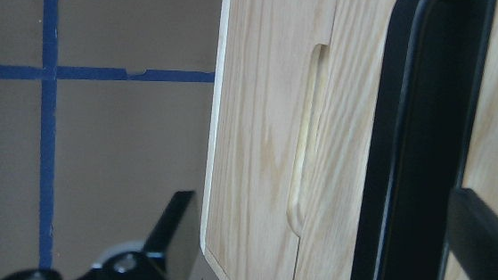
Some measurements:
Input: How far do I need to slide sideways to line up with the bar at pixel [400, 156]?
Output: 2.8 cm to the right.
